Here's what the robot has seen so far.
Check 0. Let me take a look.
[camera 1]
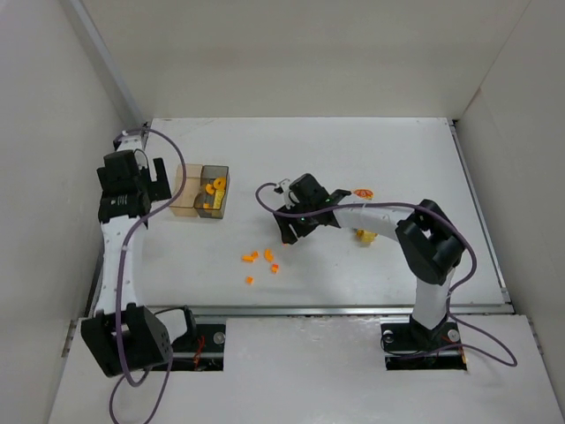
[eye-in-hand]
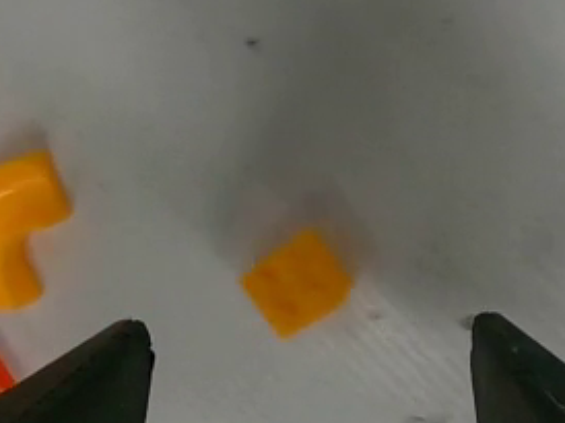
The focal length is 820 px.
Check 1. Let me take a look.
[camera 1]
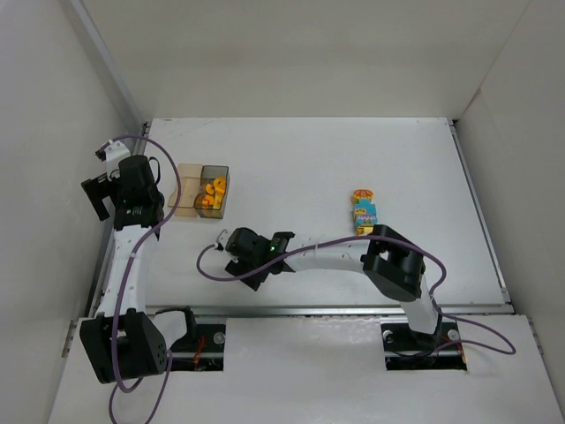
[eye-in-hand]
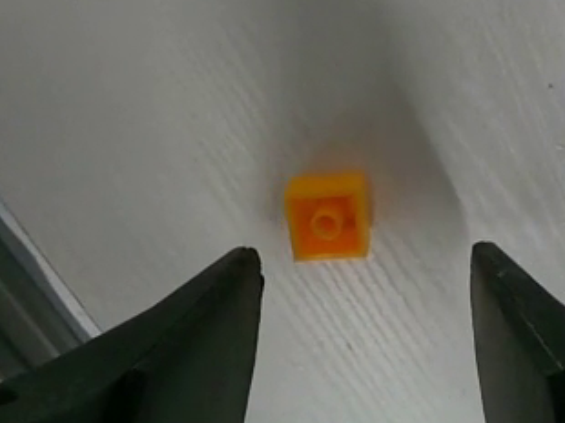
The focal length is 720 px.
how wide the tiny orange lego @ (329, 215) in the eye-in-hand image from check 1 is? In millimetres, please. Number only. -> 18
